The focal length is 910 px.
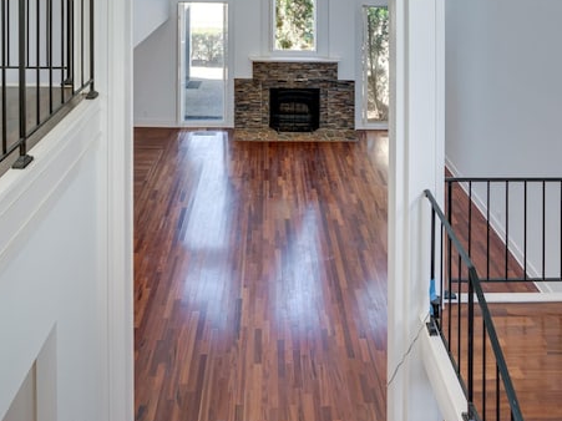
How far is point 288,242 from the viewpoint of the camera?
10.9 metres

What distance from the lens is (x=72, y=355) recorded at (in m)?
4.69

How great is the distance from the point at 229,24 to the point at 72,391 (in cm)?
1325

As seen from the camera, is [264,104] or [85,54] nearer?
[85,54]

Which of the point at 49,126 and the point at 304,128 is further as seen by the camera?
the point at 304,128

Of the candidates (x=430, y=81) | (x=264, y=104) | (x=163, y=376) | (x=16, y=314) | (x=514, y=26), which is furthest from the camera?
(x=264, y=104)

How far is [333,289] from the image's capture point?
30.8 ft

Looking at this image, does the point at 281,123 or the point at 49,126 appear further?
the point at 281,123

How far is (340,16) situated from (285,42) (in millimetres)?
1124

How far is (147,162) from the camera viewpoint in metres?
14.4

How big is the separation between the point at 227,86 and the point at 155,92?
1372mm

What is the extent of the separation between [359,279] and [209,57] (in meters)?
8.88

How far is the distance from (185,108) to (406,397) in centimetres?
1291

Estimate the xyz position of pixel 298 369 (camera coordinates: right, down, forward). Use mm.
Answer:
(146, 1331, 7647)

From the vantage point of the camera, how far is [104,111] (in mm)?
5037

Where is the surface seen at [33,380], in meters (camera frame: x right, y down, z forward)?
(-1.17, 0.80, 4.32)

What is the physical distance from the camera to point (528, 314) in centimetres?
583

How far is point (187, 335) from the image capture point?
27.1ft

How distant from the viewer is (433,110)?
4.88 m

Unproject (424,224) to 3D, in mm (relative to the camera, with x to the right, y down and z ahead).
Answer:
(778, 78, 4952)

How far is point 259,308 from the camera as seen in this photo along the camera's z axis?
29.3ft

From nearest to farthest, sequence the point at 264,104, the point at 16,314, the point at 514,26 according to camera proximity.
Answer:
the point at 16,314 → the point at 514,26 → the point at 264,104

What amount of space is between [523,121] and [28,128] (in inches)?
261
